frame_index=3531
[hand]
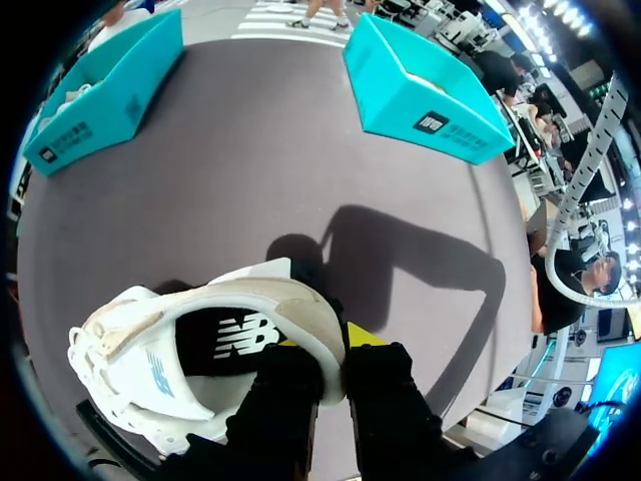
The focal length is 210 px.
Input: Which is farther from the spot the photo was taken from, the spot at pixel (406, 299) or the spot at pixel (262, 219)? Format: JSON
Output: {"value": "spot at pixel (406, 299)"}
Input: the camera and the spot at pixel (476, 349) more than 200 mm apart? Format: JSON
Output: {"value": true}
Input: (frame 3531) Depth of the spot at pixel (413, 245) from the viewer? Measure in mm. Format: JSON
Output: {"value_mm": 322}
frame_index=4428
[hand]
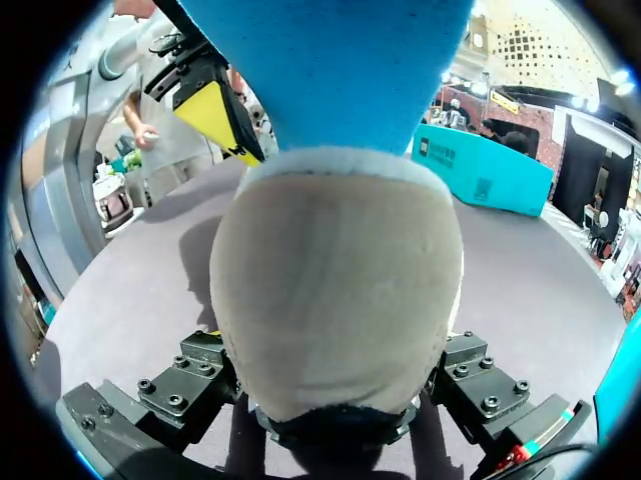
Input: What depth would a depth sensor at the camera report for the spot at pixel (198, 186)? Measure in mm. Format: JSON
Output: {"value_mm": 388}
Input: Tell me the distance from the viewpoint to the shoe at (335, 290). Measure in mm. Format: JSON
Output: {"value_mm": 47}
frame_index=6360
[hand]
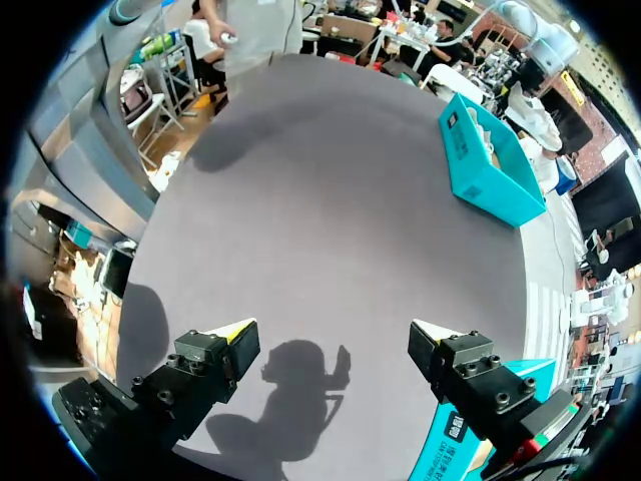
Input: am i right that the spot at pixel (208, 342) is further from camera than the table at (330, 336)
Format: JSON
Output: {"value": false}
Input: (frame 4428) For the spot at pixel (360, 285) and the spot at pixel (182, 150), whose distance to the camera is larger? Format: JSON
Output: {"value": "spot at pixel (182, 150)"}
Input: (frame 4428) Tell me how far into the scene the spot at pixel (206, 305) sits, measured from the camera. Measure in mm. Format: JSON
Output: {"value_mm": 144}
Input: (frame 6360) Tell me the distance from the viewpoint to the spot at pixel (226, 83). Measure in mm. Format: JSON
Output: {"value_mm": 651}
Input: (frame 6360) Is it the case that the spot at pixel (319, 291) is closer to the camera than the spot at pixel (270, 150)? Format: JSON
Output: {"value": true}
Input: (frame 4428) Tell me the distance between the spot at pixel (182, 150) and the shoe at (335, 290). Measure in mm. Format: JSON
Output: {"value_mm": 987}
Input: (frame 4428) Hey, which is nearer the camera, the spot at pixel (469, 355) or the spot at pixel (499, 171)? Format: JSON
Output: {"value": "spot at pixel (469, 355)"}
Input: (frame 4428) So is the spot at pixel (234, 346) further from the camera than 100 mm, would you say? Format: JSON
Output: {"value": false}
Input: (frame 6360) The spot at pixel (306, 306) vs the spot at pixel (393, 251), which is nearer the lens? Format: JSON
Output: {"value": "spot at pixel (306, 306)"}
